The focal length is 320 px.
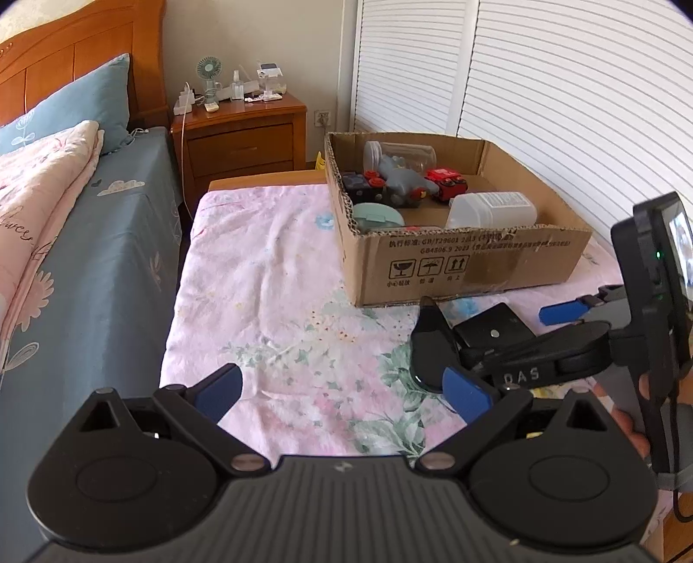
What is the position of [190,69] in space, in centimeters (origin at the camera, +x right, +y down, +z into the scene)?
(-63.6, -92.6, 100.5)

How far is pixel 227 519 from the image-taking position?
4.2cm

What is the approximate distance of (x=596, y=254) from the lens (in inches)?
13.78

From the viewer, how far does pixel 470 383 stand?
0.110m

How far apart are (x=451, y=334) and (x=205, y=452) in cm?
21.9

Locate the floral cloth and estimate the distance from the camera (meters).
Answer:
(269,303), 0.276 meters

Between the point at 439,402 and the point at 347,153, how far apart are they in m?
0.340

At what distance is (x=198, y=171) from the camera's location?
1009mm

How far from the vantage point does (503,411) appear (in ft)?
0.252

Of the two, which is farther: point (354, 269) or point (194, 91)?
point (194, 91)

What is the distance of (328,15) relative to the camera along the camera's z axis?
1.053 m

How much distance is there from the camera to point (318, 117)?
4.657 ft

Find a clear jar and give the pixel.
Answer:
[403, 154]

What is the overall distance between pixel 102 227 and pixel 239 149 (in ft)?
2.110

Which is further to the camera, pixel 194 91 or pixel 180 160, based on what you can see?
pixel 194 91

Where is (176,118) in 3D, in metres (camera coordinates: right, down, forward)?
(-0.598, -0.620, 0.929)

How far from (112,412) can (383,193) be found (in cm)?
33.5

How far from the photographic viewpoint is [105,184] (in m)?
0.634

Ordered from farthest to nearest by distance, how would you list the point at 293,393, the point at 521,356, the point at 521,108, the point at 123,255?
the point at 521,108, the point at 123,255, the point at 293,393, the point at 521,356
